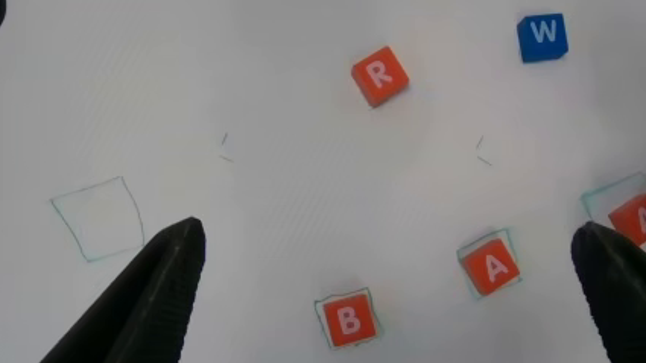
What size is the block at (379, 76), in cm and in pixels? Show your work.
Physical size ≈ 3.2 cm
Edge pixels: (361, 88), (399, 64)
Size in pixels = sqrt((399 - 361)^2 + (88 - 64)^2) = 45 px
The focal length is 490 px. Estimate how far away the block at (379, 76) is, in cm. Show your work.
Depth = focal length * physical size / size in pixels = 490 * 3.2 / 45 = 34.8 cm
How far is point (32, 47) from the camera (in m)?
0.329
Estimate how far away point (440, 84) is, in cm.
35.9
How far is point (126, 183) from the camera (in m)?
0.333
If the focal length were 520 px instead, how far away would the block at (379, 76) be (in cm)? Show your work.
Depth = focal length * physical size / size in pixels = 520 * 3.2 / 45 = 37.0 cm
